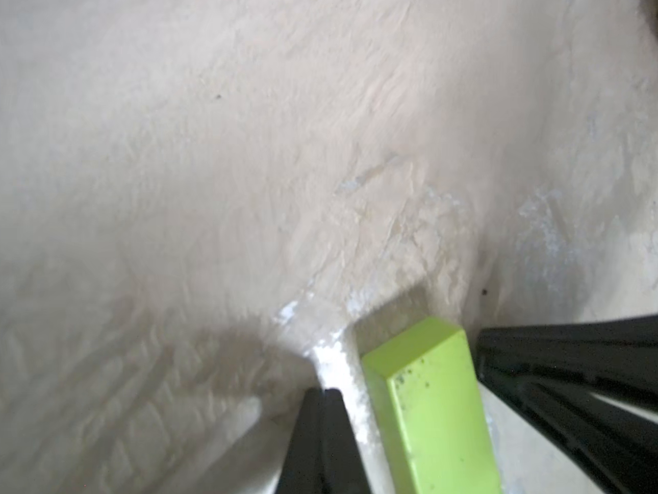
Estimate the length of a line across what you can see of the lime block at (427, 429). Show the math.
Actual size: about 3.3 cm
Endpoints: (382, 440), (485, 416)
Size in the image = sqrt((485 - 382)^2 + (440 - 416)^2) = 106 px
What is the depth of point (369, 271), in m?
0.10
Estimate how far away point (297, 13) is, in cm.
9.4
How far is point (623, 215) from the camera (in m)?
0.16
